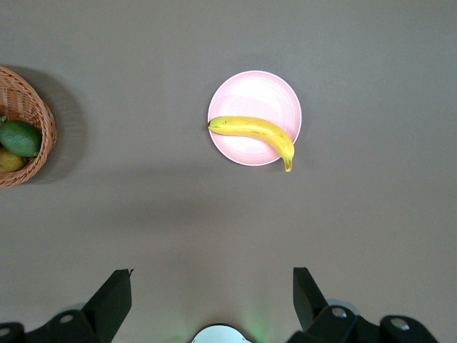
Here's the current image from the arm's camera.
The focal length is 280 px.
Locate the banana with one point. (258,129)
